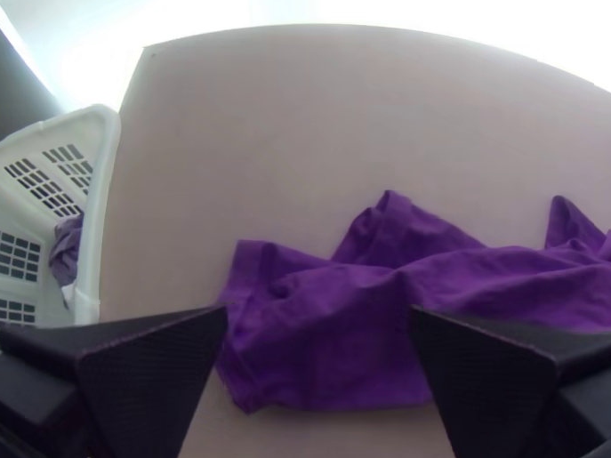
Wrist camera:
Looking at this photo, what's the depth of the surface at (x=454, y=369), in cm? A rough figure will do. Around 7 cm.
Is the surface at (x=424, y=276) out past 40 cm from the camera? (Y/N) N.
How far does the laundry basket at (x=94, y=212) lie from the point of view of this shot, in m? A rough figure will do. Maybe 0.25 m.
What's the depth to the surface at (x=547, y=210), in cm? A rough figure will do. Estimated at 26 cm.
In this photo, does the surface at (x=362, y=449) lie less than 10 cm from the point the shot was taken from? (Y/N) N.
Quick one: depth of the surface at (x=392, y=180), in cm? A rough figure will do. Roughly 27 cm from the viewpoint.
